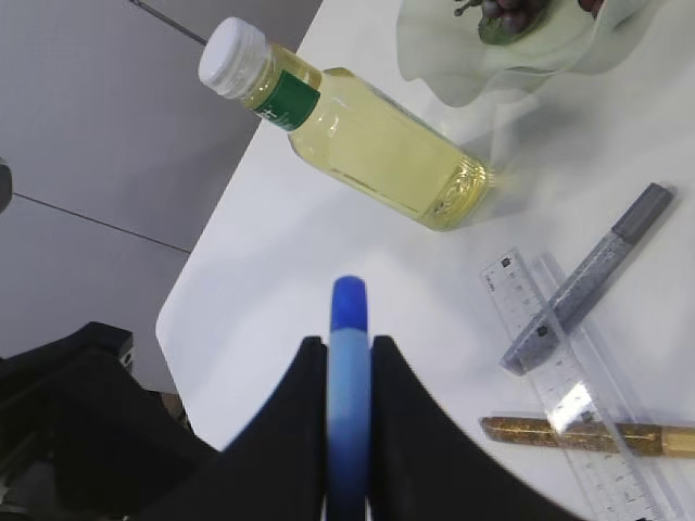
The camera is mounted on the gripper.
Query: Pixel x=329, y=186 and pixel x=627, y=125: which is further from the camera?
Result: Pixel x=329, y=186
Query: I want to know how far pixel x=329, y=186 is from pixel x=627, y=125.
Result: 11.5 inches
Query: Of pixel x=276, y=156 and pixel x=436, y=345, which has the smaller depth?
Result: Pixel x=436, y=345
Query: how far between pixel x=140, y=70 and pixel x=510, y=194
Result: 29.0 inches
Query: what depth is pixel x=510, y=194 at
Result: 14.6 inches
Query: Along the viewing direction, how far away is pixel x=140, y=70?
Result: 35.1 inches
